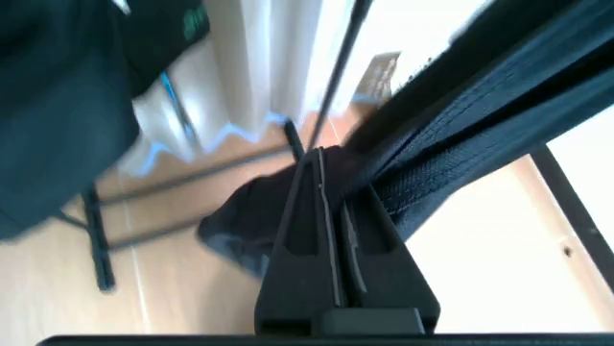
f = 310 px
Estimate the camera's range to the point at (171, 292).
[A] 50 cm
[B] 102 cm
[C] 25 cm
[B]

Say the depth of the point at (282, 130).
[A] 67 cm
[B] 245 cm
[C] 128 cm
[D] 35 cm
[C]

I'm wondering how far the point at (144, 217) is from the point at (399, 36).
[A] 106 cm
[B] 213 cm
[A]

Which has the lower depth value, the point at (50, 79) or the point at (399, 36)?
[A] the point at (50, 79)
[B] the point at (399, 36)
[A]

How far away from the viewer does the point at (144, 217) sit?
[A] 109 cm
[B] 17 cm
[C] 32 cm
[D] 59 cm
[A]

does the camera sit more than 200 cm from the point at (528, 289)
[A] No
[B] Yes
[A]

